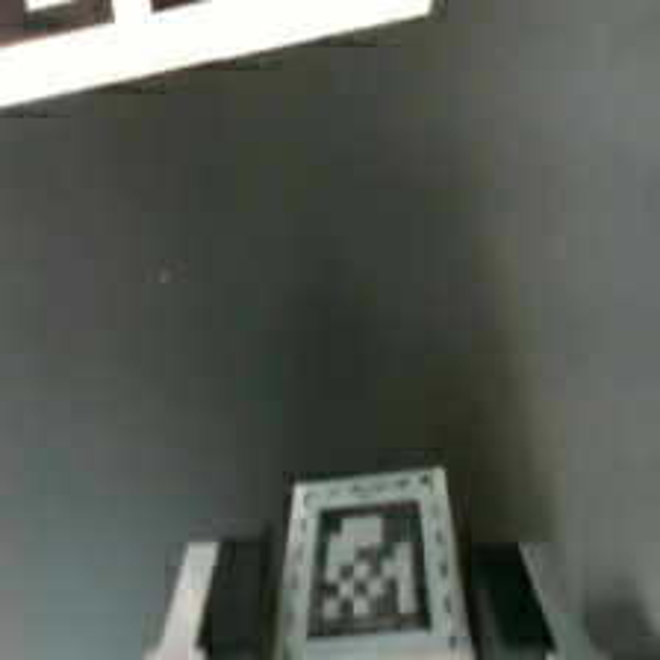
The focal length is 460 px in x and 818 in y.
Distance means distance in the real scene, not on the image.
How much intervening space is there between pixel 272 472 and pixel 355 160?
0.250 feet

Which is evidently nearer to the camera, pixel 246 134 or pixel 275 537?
pixel 246 134

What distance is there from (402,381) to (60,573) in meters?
0.146

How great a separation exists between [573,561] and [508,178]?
0.093 meters

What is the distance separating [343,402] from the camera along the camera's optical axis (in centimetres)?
18.2

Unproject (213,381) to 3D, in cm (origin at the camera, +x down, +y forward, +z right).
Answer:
(1.2, 18.1, -4.7)

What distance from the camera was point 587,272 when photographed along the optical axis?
0.175 meters

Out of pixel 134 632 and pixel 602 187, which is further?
pixel 134 632

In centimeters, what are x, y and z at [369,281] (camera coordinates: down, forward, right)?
(-0.9, 17.6, 1.3)

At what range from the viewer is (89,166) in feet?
0.560

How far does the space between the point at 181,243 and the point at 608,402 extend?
167 millimetres

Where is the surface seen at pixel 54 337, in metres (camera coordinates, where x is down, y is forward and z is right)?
(0.003, 0.179, -0.107)

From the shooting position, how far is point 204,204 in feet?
0.565

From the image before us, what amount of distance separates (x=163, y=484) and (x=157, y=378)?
2.5 centimetres

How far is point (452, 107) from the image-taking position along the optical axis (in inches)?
6.61

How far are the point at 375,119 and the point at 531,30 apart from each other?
57 mm

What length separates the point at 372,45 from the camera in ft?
0.542

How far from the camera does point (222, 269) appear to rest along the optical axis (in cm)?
17.5

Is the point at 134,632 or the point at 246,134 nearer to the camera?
the point at 246,134

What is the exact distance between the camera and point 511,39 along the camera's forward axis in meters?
0.165

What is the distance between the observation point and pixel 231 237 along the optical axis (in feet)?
0.570
